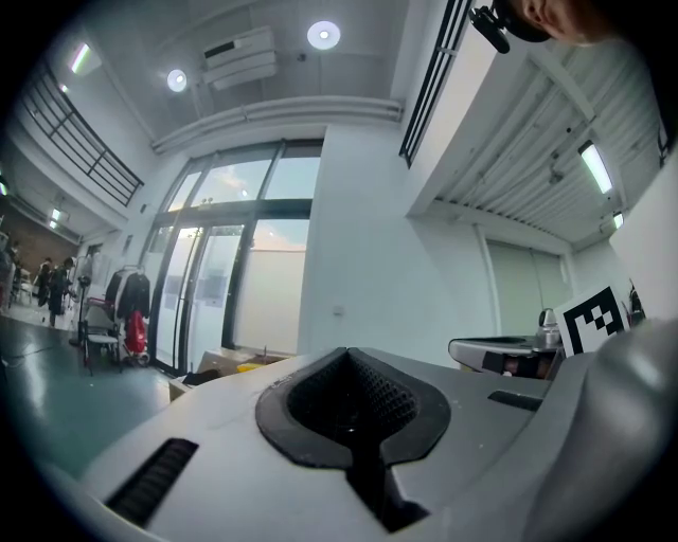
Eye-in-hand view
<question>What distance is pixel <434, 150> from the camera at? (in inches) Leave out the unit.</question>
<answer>44.4</answer>
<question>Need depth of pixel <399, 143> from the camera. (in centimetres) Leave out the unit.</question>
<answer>234.7</answer>
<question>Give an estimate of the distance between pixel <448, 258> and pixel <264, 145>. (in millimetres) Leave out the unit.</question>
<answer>3974</answer>
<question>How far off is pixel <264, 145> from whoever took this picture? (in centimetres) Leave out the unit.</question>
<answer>269.3</answer>
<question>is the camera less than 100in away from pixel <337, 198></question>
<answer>yep</answer>
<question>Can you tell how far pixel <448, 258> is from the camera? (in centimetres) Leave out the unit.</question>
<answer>170.7</answer>
